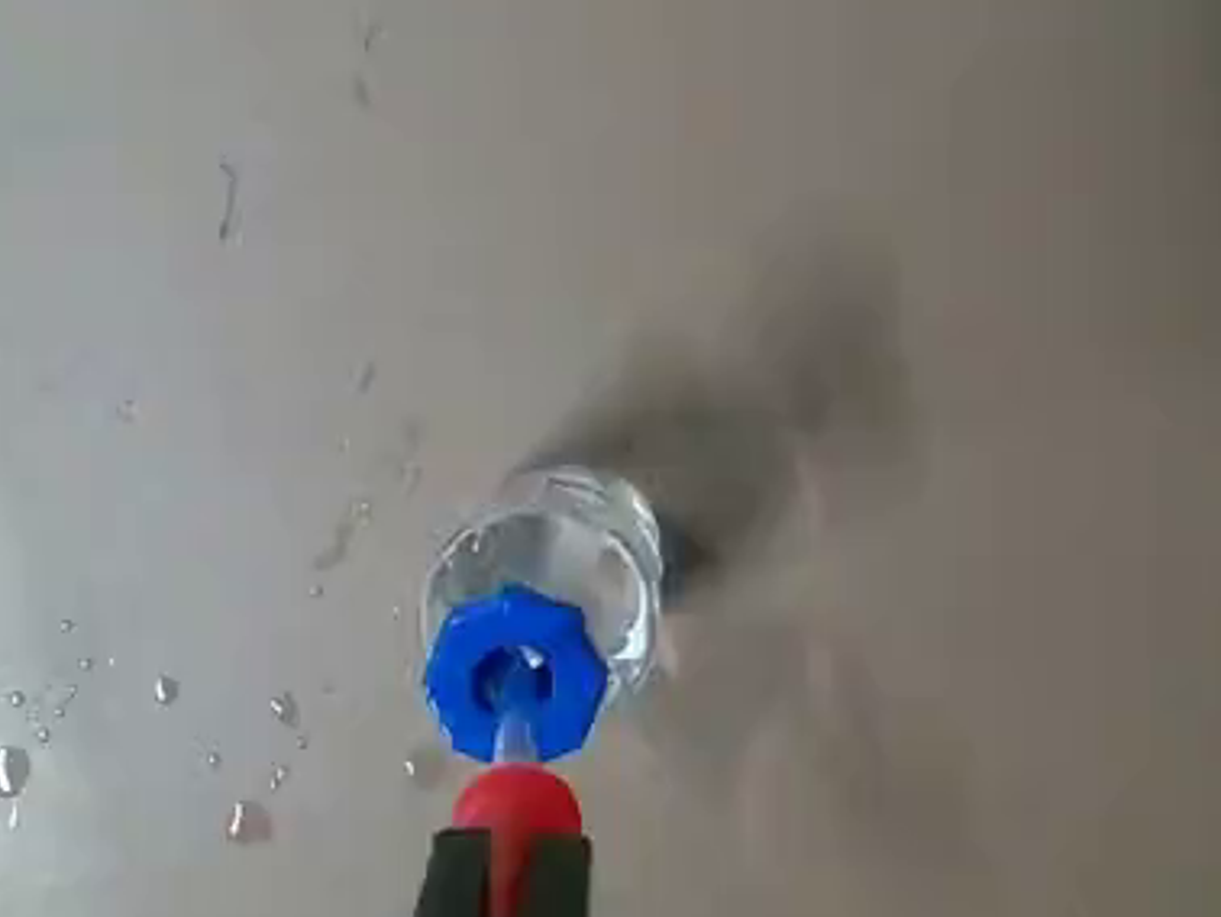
Q: width of the blue cap? Tell me briefly.
A: Close to 0.033 m.
Q: Camera distance of the blue-capped bottle? Tell me briefly.
A: The depth is 0.260 m.
Q: Give me the depth of the blue cap. Tell me briefly.
A: I'd estimate 0.244 m.
